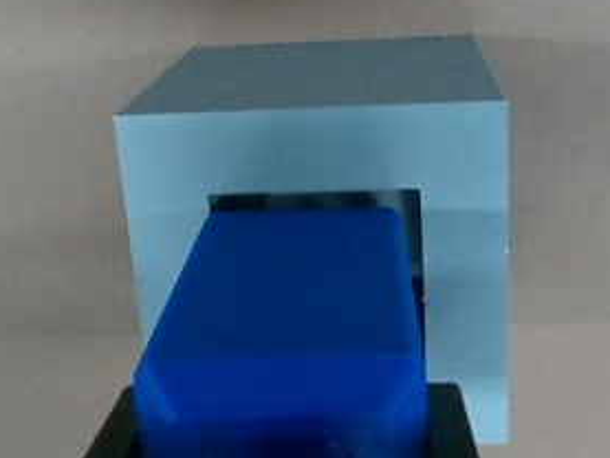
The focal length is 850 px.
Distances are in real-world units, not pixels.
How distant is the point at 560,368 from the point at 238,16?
0.164m

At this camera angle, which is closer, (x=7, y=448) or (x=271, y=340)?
(x=271, y=340)

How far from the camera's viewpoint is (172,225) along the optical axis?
0.676 ft

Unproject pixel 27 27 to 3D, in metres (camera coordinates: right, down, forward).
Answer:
(-0.089, -0.065, 0.271)

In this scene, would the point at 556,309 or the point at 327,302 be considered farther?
the point at 556,309

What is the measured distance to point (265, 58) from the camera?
247 millimetres

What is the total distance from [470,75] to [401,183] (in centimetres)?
3.7

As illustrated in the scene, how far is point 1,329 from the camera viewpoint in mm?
315

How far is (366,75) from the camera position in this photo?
218 millimetres

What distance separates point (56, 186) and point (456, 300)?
0.150 meters

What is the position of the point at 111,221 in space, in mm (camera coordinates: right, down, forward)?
(-65, -3, 295)

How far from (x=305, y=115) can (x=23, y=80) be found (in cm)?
12.8

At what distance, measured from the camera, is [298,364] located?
139mm

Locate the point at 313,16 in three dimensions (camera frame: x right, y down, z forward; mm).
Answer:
(3, -67, 261)

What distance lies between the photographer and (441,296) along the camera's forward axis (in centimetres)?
20.7

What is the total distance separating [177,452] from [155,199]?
0.265 feet

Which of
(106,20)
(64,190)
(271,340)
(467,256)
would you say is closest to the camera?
(271,340)

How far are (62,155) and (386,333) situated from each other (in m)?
0.176

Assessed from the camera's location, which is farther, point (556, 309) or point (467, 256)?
point (556, 309)

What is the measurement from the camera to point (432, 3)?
0.256 meters

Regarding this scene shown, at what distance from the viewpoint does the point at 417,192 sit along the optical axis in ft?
0.666

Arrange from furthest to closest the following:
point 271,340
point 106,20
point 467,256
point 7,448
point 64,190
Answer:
1. point 7,448
2. point 64,190
3. point 106,20
4. point 467,256
5. point 271,340

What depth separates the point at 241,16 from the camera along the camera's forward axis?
263mm
